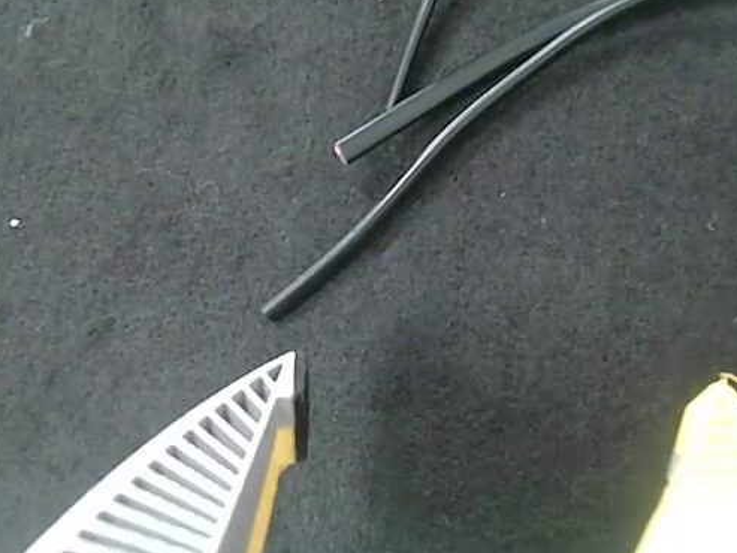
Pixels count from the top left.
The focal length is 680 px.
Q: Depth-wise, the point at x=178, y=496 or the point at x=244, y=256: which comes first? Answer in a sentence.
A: Pretty sure it's the point at x=178, y=496.
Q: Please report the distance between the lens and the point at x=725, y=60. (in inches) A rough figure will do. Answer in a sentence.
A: Its depth is about 6 inches.
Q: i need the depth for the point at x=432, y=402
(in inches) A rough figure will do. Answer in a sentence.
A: I'd say 6 inches.
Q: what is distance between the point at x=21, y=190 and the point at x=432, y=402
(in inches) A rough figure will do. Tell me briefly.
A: Approximately 5 inches.
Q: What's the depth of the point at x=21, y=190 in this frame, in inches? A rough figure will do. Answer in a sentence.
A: Its depth is about 7 inches.
